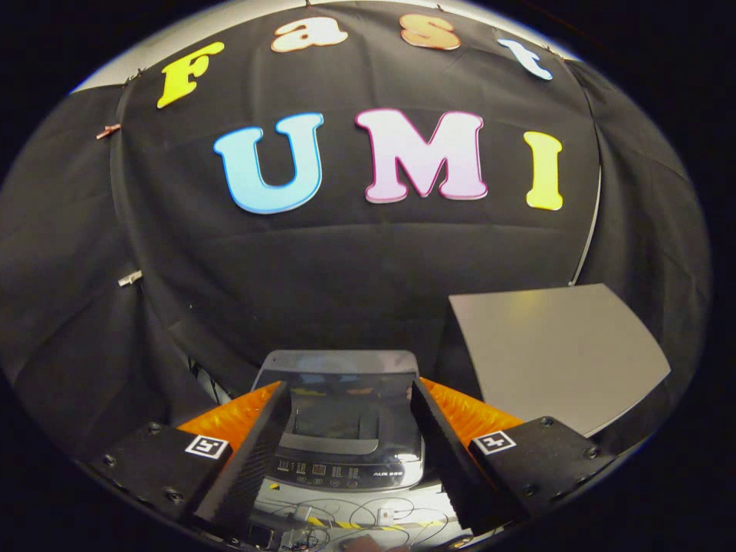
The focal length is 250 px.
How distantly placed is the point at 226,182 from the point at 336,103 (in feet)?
0.865

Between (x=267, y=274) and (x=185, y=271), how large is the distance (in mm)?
219

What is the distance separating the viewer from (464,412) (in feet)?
0.320

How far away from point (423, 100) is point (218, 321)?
0.698 m

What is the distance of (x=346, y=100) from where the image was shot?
31.1cm

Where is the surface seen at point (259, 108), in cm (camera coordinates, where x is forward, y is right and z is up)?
(30.9, -18.8, 35.1)

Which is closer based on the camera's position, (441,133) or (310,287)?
(441,133)

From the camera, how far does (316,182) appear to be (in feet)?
1.271

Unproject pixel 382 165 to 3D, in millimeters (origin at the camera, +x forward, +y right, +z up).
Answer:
(374, 26, 212)

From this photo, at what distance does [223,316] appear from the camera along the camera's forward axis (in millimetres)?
502

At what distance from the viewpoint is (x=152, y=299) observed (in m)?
0.469

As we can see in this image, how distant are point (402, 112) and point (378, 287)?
0.375m

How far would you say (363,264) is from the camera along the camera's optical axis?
0.446 m

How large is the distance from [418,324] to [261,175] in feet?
1.489

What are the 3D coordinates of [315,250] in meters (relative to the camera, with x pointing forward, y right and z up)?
(0.436, -0.094, 0.053)

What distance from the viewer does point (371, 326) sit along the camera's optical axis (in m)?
0.503

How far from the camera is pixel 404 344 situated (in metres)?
0.526

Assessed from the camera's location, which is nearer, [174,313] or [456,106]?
[456,106]

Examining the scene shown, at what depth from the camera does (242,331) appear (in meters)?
0.520

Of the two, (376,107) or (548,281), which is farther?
(548,281)

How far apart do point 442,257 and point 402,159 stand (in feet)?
0.691
